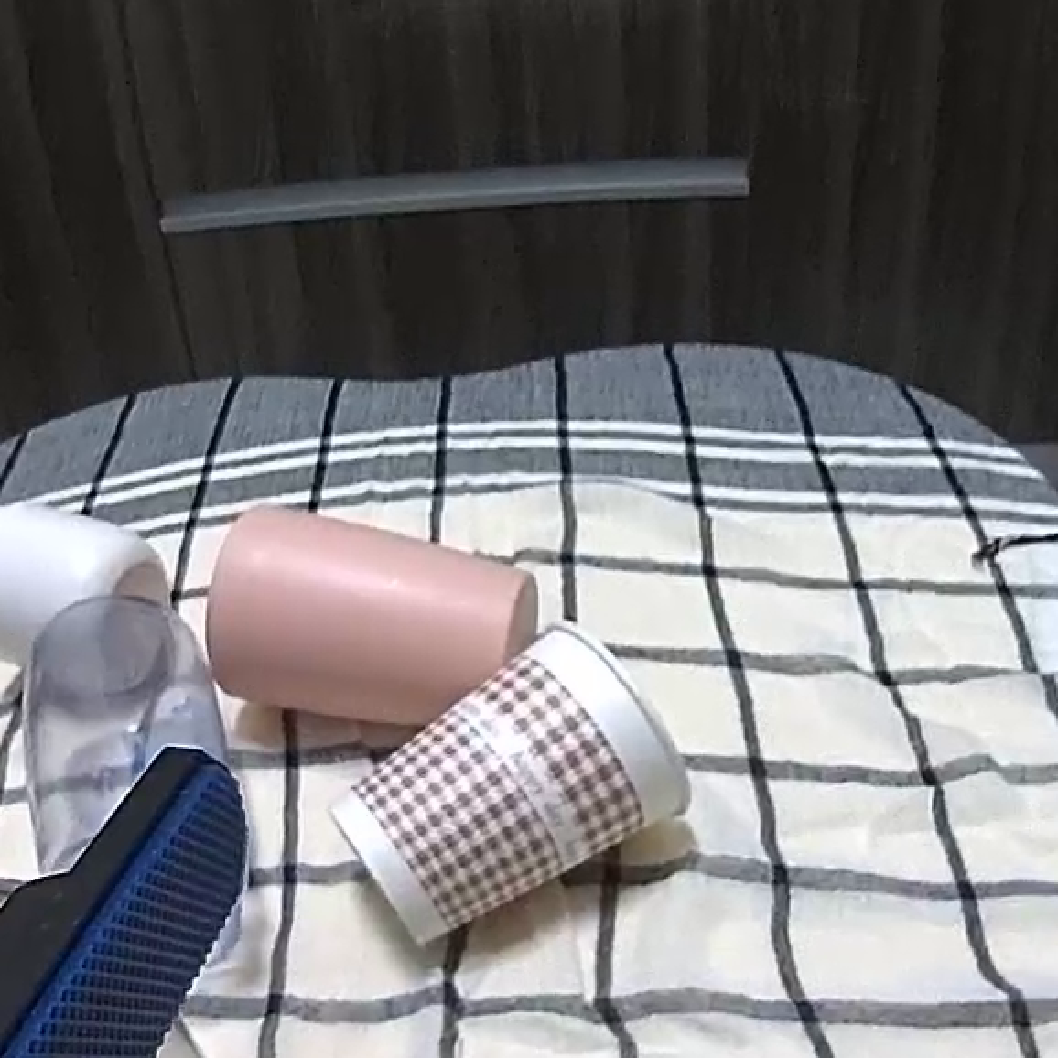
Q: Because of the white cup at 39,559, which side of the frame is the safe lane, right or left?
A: Right
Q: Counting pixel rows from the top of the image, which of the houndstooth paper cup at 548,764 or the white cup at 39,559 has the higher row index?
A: The houndstooth paper cup
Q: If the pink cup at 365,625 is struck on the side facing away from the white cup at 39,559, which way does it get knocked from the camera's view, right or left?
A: Left
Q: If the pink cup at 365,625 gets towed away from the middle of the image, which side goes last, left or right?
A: Right
